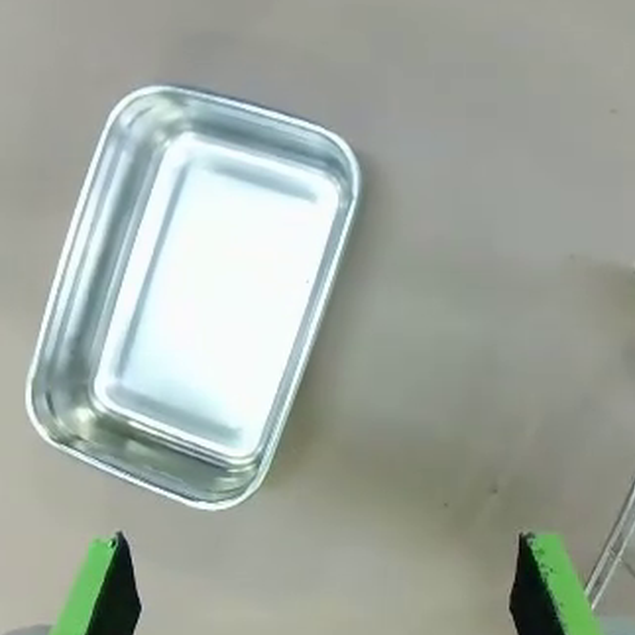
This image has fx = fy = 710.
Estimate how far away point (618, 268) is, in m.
0.337
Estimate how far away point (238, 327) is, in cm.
37.1
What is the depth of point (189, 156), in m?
0.370
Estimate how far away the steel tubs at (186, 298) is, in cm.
33.6
